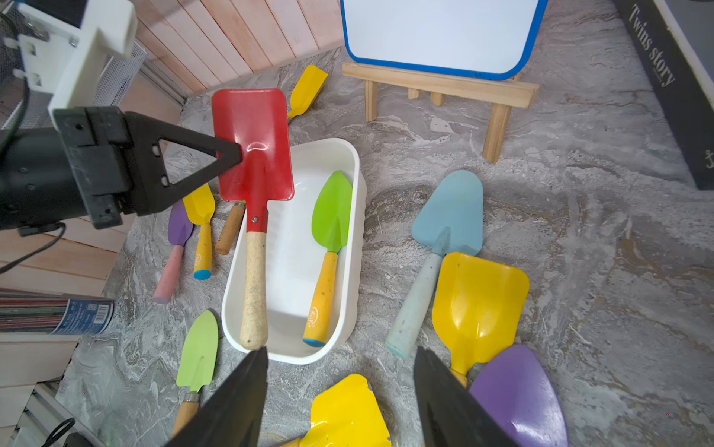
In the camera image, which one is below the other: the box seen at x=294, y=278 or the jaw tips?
The jaw tips.
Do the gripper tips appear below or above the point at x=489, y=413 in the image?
Above.
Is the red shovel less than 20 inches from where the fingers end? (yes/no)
Yes.
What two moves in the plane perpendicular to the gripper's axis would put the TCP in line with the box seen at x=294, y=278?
2.8 inches left, then 5.4 inches down.
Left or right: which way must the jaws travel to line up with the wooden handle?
Left.
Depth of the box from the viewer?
About 13.8 inches.
